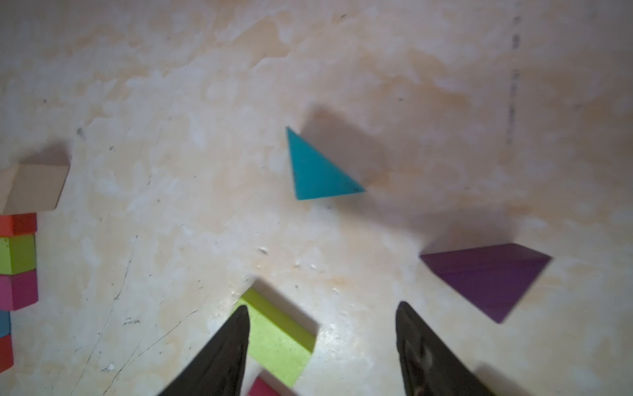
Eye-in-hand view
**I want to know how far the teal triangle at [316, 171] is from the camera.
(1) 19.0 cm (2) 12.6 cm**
2

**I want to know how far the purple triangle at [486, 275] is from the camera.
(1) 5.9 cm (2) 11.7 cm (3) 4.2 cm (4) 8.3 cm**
2

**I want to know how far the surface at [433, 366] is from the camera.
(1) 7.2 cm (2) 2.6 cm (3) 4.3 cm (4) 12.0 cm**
1

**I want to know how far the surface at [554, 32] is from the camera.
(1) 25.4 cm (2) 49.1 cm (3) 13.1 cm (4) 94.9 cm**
3

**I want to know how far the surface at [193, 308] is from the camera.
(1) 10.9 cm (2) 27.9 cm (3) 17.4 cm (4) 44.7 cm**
3

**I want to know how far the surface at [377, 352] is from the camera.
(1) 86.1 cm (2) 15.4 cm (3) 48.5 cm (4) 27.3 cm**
2

